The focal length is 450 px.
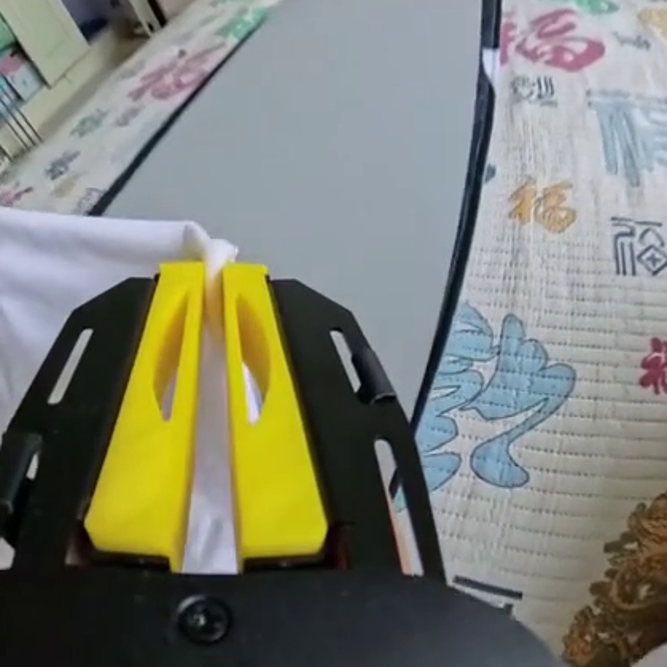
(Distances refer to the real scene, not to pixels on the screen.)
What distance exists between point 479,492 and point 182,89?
0.875 m

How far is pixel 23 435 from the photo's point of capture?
6.4cm

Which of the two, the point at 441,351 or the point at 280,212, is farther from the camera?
the point at 280,212

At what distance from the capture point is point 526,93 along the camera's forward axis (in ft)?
1.735

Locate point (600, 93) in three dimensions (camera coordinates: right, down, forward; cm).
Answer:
(38.1, -29.7, 50.9)

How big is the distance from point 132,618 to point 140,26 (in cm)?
320.3

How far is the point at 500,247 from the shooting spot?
43.0cm

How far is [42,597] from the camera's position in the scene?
0.140 ft

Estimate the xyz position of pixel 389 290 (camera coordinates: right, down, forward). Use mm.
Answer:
(52, -39, 416)

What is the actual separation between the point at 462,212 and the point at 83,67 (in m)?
3.005

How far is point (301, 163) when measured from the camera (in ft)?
1.746

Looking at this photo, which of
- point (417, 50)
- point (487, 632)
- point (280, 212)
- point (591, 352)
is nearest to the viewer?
point (487, 632)

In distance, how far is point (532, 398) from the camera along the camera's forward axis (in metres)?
0.357

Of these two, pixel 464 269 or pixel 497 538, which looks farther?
pixel 464 269

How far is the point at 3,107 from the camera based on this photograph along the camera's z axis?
1.964 meters

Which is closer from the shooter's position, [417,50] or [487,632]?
[487,632]

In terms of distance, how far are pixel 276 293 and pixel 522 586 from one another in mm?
303

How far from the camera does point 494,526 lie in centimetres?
31.5

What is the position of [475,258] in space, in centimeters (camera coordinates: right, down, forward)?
(13.9, -6.9, 43.1)

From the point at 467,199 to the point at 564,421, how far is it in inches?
9.33

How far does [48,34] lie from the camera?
6.476 feet

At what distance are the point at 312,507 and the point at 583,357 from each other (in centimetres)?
36.4

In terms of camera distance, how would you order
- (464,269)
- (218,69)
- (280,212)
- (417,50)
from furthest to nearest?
1. (218,69)
2. (417,50)
3. (280,212)
4. (464,269)
